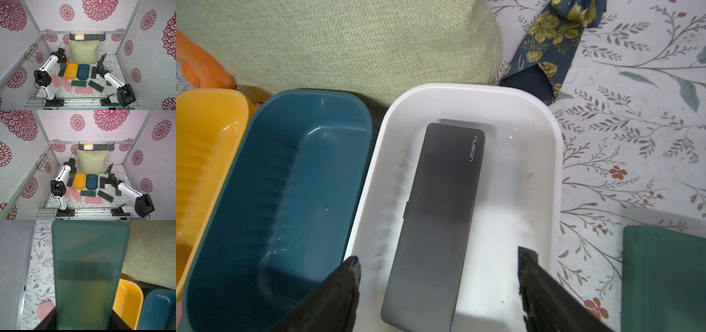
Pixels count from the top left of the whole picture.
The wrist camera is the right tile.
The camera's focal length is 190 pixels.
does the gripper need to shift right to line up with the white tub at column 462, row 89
yep
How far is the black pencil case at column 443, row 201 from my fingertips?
roughly 4.0 in
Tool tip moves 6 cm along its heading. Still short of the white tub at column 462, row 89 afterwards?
yep
